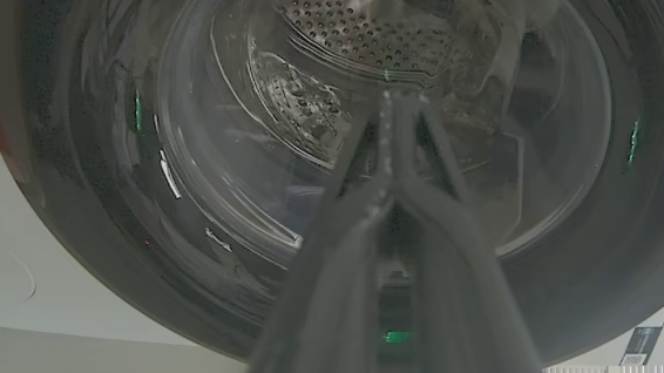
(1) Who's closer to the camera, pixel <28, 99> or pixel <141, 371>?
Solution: pixel <28, 99>
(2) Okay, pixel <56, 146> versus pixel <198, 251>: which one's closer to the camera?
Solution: pixel <56, 146>
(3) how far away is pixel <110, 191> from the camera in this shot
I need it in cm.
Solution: 45.6
